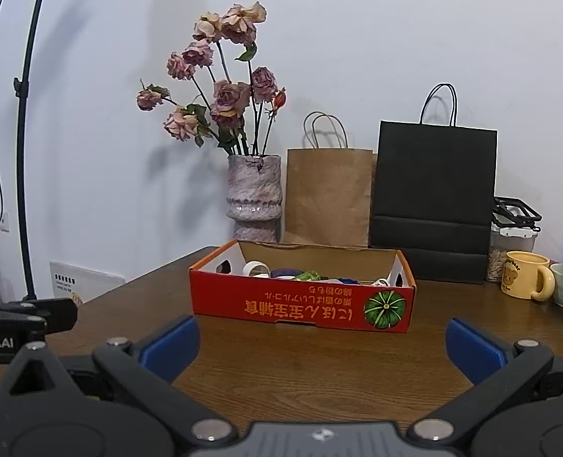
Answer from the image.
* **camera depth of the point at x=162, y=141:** 1050 mm
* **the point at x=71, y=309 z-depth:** 190 mm
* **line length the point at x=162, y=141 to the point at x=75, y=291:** 685 mm
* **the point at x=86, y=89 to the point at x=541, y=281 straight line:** 1416 mm
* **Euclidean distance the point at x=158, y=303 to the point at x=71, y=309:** 425 mm
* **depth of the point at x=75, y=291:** 1265 mm
